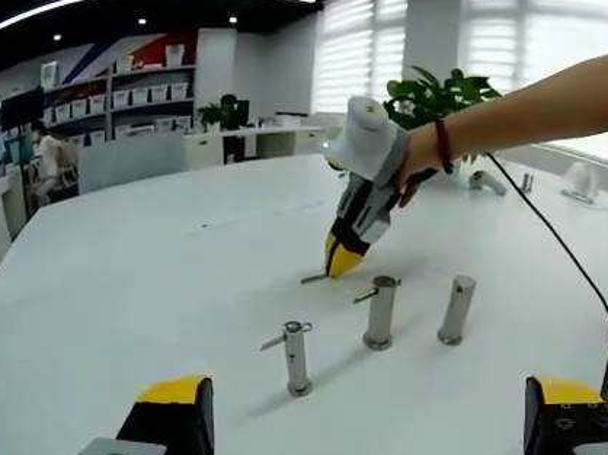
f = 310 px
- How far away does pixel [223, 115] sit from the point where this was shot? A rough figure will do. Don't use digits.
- Three hundred twenty-six centimetres
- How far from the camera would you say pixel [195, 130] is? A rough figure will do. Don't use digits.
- Three hundred forty-three centimetres
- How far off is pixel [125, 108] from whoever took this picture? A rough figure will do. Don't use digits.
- Four hundred eight centimetres
